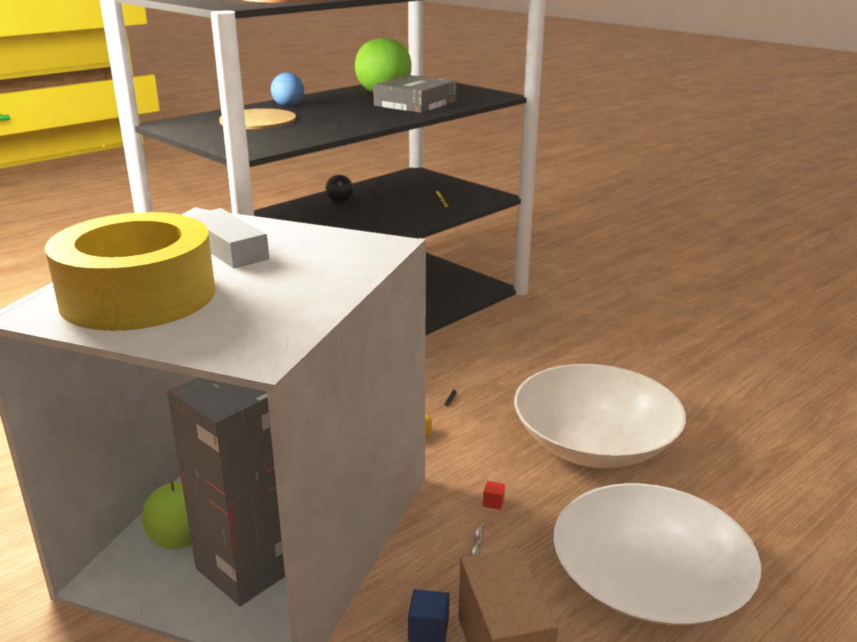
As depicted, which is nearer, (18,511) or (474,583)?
(474,583)

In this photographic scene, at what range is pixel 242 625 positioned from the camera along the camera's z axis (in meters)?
0.680

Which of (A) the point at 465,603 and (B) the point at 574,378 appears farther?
(B) the point at 574,378

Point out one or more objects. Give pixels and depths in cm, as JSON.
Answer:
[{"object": "coaster", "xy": [266, 118], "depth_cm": 100.9}, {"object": "bowl", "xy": [599, 414], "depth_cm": 96.6}]

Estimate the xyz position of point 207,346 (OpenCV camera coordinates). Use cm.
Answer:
(-15.1, 1.7, 56.4)

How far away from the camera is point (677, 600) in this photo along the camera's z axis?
0.709m

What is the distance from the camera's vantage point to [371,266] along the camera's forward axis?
0.690 meters

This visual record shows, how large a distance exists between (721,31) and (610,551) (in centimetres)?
364.3

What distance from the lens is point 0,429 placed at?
944 millimetres

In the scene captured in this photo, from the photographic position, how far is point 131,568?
0.739 m

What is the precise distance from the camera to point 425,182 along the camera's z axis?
4.209 ft

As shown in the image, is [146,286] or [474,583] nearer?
[146,286]

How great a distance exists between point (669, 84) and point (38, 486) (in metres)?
2.583

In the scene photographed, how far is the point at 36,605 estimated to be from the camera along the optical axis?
708 mm

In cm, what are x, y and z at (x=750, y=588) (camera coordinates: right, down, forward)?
(26.8, 22.3, 68.8)

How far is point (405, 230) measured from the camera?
109.3 cm

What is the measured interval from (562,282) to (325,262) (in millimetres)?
690

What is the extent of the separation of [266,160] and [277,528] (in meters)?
0.388
